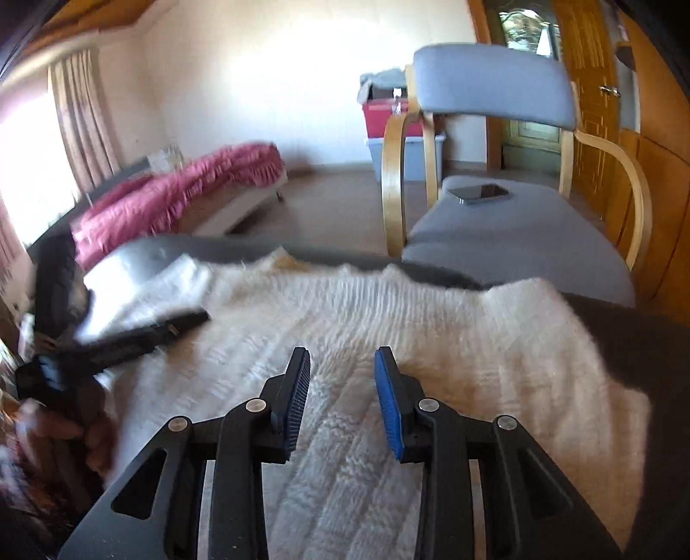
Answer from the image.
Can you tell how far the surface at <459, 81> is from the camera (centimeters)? The depth is 48.7 cm.
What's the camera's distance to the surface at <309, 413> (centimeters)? Looks like 10.9 cm.
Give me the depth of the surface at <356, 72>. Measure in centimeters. Somewhere near 170.6 cm.
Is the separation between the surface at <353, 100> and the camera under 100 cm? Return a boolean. false
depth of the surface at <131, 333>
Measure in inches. Somewhere near 5.1 in.
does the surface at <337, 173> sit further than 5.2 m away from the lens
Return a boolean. false
